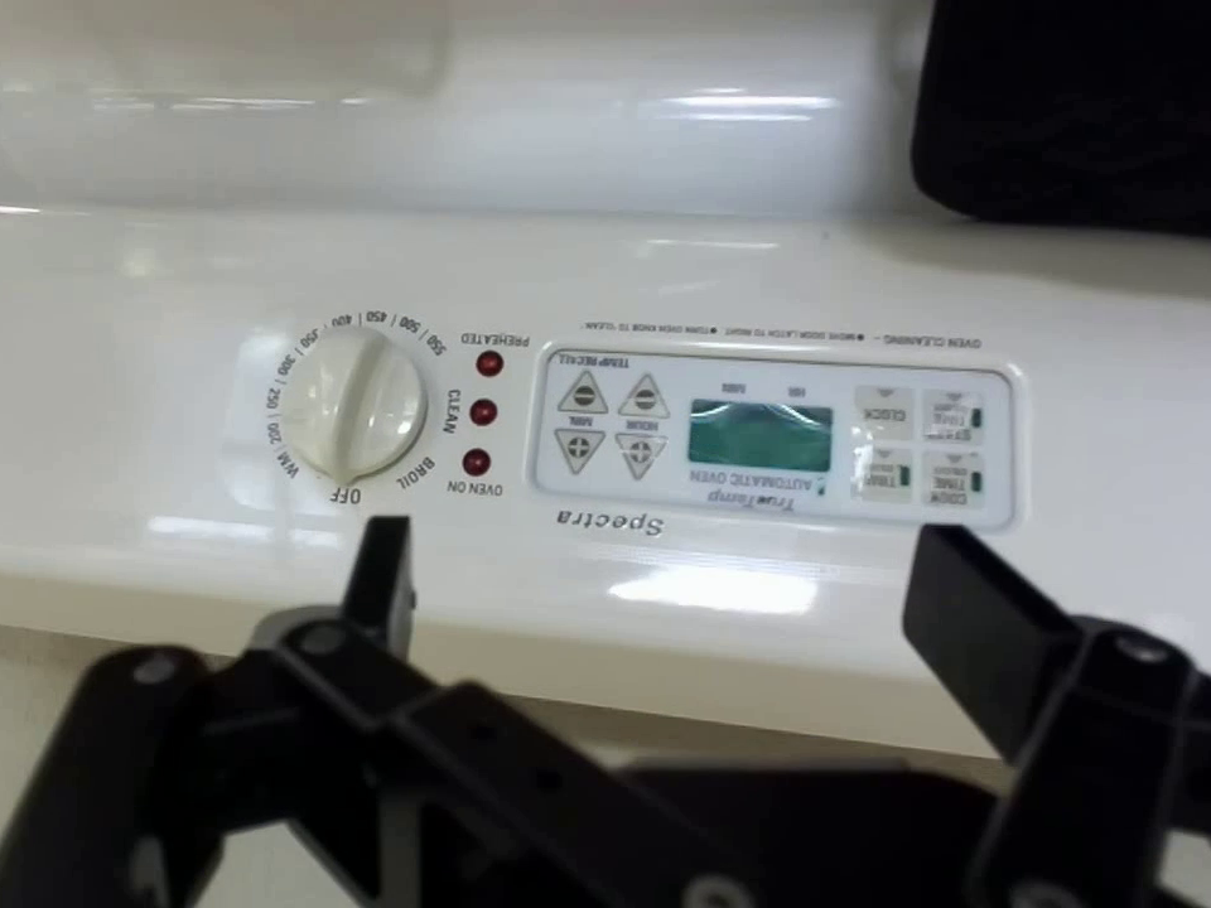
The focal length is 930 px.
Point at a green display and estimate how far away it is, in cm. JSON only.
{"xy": [761, 438], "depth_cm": 29.5}
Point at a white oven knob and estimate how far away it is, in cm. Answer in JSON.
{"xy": [356, 400], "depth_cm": 30.5}
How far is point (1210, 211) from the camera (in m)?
0.265
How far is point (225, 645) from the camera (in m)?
0.349
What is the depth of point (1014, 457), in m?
0.279
